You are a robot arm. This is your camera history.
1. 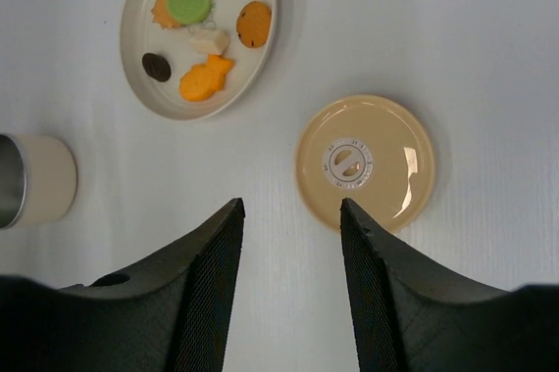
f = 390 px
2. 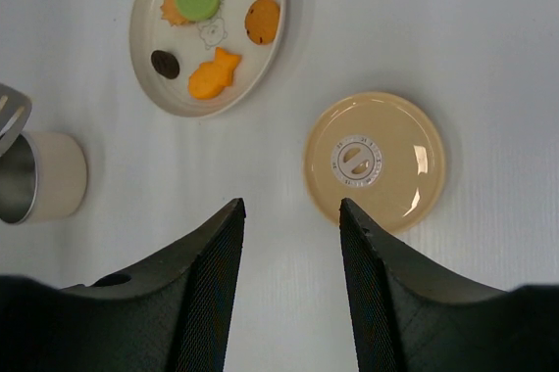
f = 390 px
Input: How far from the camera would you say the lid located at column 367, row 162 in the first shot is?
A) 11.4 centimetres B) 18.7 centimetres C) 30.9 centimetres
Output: C)
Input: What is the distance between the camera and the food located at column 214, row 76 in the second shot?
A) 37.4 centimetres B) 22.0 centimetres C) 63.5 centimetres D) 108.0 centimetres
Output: A)
